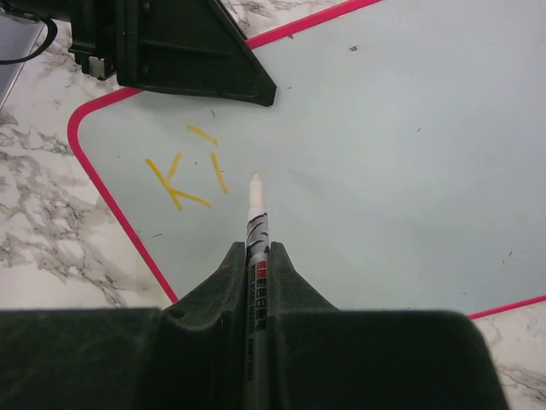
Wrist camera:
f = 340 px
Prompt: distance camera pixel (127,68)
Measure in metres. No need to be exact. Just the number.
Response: 0.17

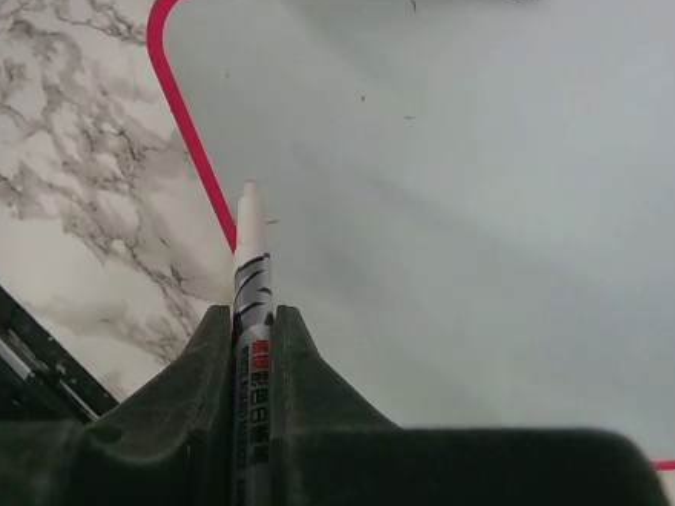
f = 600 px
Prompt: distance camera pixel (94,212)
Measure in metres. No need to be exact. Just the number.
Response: 0.44

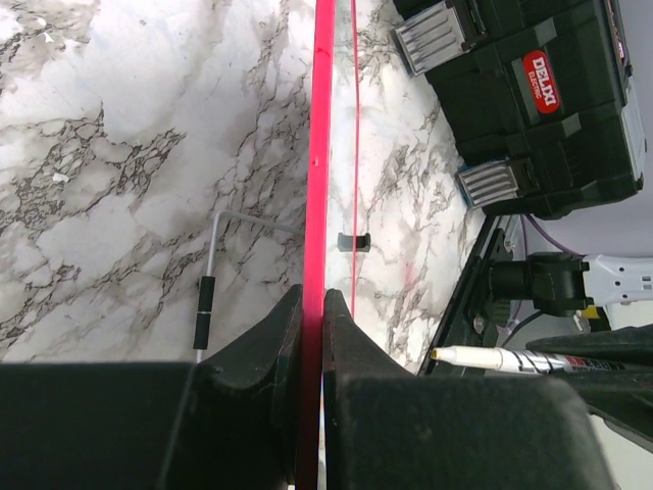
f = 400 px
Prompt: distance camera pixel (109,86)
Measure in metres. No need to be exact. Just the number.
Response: 0.27

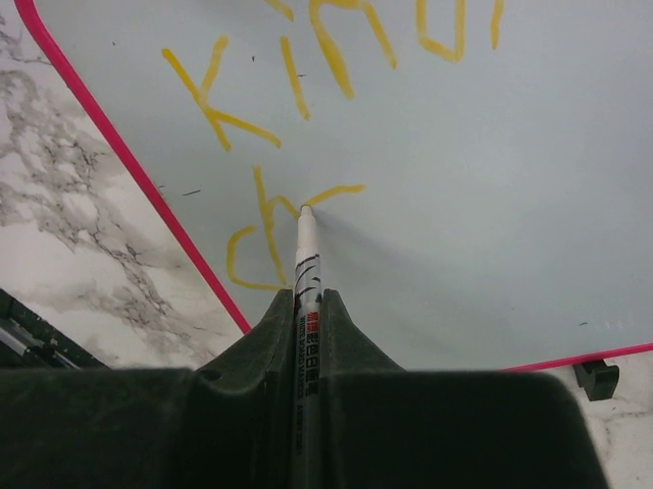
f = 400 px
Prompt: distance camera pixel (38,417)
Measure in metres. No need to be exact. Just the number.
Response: 0.03

